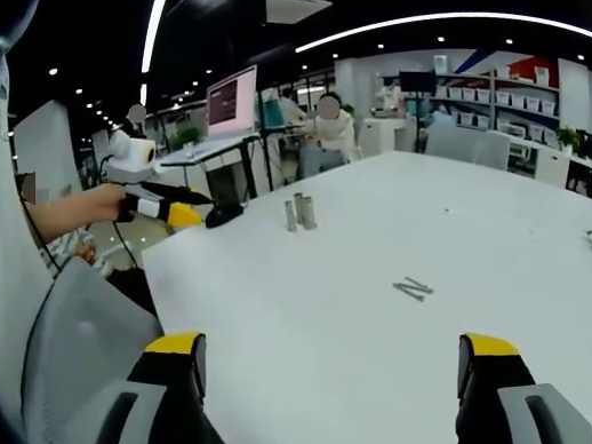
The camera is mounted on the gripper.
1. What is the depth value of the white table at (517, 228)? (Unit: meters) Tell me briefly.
Estimated at 0.36 m.
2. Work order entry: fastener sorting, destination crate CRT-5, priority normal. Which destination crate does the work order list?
CRT-5
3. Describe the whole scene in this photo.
A large white table fills much of the view, with a few small metal pieces on it and black and yellow gripper parts at the bottom edge. Behind it is an indoor workspace with a laptop on a stand, people, shelves of white bins and bright ceiling lights. On the left, an arm reaches in beside another black and yellow device.
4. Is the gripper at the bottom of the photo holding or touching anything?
No, the gripper's jaws are open and hold nothing.
